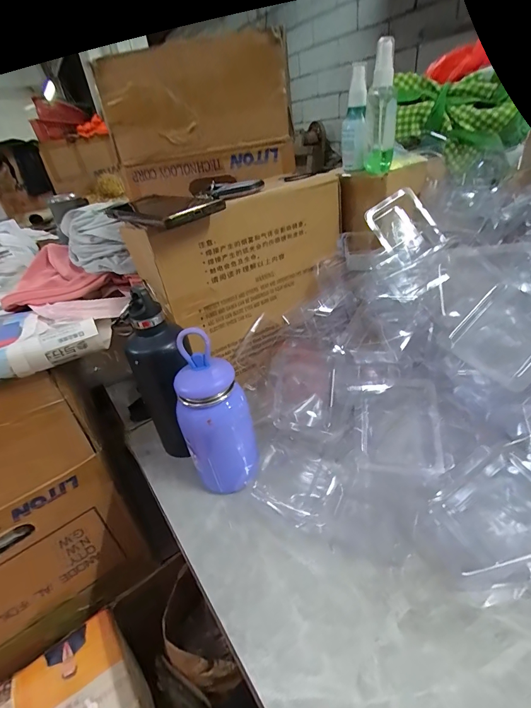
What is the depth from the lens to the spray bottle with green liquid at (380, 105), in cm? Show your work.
Edges: (385, 36), (378, 174)
Actual span parallel to the image plane ≈ 17.8 cm
Apparent span = √((385 - 378)² + (174 - 36)²) = 138 px
Focal length ≈ 350 px
Depth = focal length × actual span / apparent span = 350 × 17.8 / 138 = 45.1 cm
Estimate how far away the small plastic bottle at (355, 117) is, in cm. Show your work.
Edges: (356, 62), (351, 172)
Actual span parallel to the image plane ≈ 14.7 cm
Apparent span = √((356 - 351)² + (172 - 62)²) = 110 px
Depth = focal length × actual span / apparent span = 350 × 14.7 / 110 = 46.8 cm
